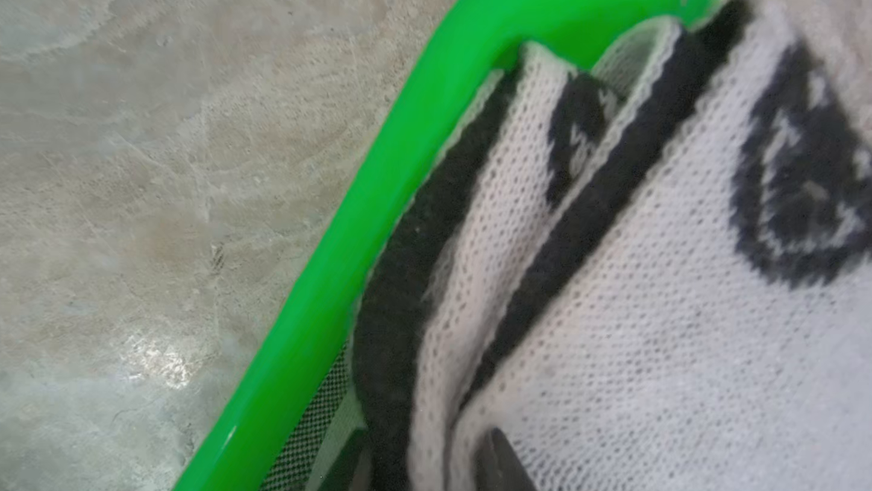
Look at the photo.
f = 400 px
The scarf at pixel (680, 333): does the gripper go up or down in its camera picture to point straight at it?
up
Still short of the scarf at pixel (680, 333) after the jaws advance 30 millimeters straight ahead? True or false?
false
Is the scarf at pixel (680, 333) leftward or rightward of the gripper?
right
